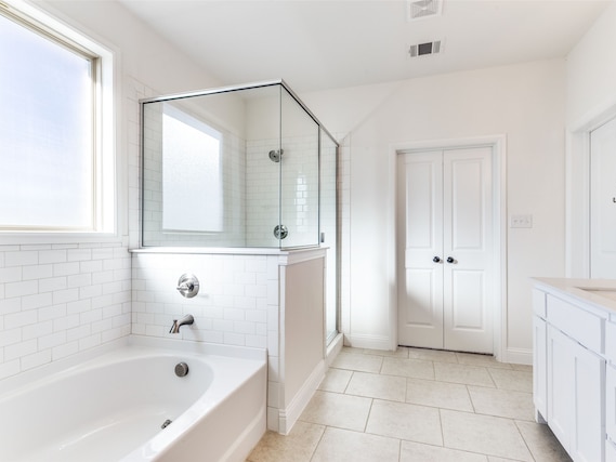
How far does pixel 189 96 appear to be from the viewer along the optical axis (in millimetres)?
2275

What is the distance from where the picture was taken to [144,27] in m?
2.27

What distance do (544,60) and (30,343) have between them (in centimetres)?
406

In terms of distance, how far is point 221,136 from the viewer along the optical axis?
2721mm

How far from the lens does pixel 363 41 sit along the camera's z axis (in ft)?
8.21

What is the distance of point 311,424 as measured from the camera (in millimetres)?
1917

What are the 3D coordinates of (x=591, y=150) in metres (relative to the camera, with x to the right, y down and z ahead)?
(2.20, -0.62, 2.50)

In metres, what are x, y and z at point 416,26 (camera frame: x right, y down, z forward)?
(0.77, -1.46, 2.31)

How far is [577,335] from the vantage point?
1.38 m

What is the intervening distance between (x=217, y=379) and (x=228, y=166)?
1.60 meters

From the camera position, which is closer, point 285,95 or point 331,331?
point 285,95

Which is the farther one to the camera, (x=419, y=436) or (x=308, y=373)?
(x=308, y=373)

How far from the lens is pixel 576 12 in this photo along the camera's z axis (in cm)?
214

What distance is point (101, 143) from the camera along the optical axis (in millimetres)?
2002

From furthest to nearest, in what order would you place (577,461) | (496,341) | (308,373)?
(496,341), (308,373), (577,461)

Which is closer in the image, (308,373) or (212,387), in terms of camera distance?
(212,387)

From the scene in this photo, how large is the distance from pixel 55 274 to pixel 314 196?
5.99 feet

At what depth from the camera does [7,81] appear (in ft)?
5.13

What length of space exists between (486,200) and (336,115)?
5.47 feet

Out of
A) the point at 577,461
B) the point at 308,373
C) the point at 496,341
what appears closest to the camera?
the point at 577,461

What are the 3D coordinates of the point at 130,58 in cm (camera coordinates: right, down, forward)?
(-116, -113, 214)

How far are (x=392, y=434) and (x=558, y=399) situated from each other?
2.77ft

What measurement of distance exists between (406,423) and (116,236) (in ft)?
6.89
